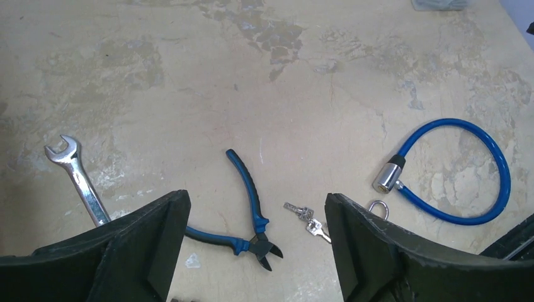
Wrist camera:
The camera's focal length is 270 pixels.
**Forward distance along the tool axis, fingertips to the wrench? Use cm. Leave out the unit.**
12

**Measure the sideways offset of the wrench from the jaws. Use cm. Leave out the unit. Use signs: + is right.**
-23

